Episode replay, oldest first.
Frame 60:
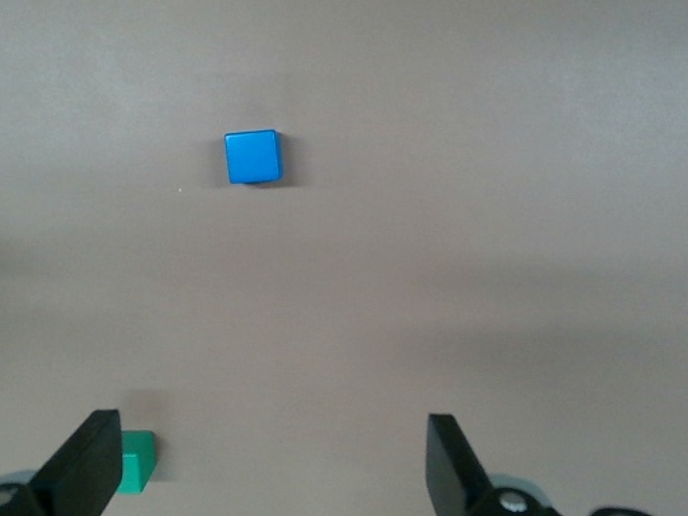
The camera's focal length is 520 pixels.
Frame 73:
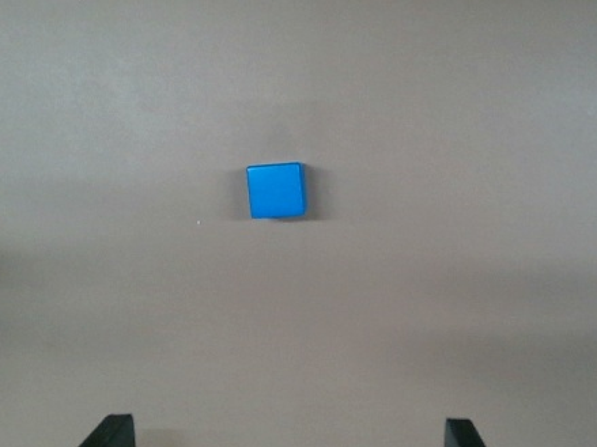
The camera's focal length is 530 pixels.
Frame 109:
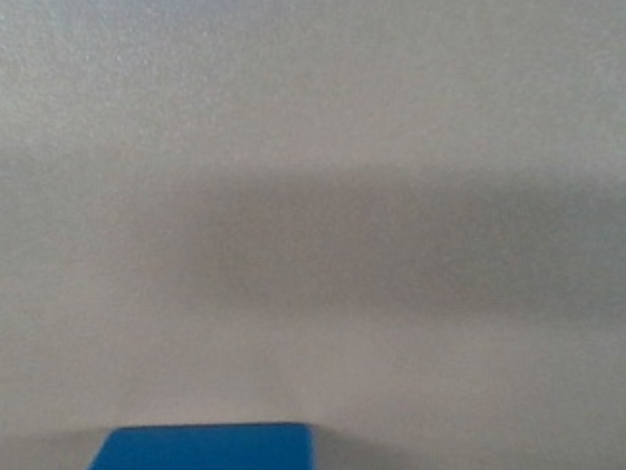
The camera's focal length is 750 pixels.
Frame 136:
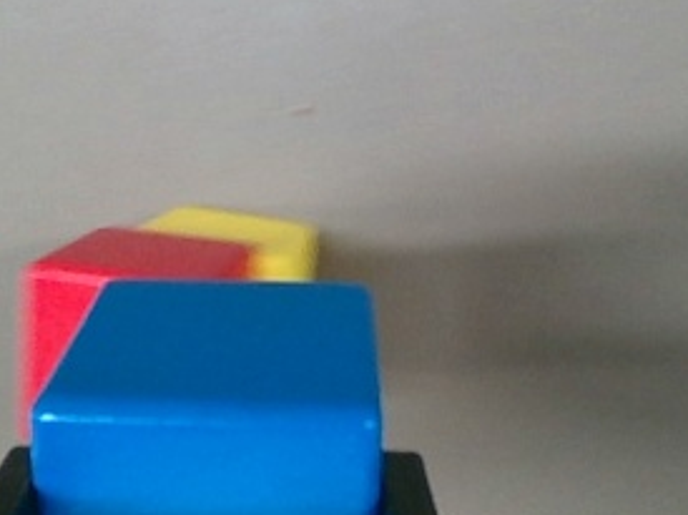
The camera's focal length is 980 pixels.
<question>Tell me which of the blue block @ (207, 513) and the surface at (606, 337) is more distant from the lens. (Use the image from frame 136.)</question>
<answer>The surface at (606, 337).</answer>
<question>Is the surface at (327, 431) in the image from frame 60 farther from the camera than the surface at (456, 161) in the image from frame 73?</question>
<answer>Yes.</answer>
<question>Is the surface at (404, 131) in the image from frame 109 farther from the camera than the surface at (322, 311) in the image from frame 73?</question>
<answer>No.</answer>
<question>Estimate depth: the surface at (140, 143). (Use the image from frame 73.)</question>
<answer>Roughly 54.8 cm.</answer>
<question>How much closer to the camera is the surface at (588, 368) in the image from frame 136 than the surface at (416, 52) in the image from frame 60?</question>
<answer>20.5 cm.</answer>
